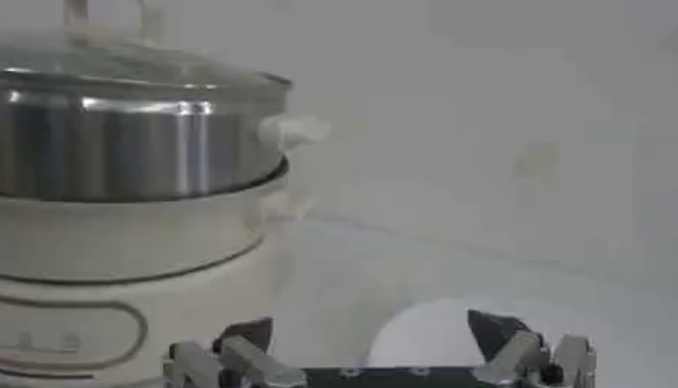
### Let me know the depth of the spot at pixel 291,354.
427 mm

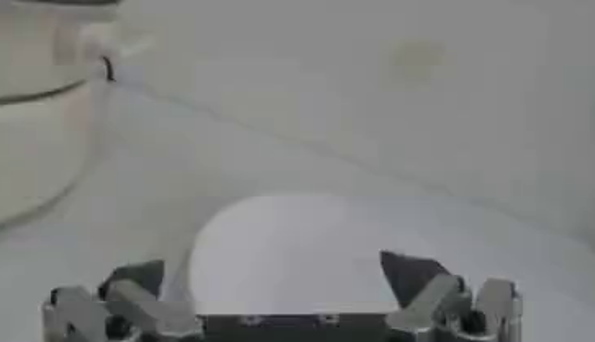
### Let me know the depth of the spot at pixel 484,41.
606 mm

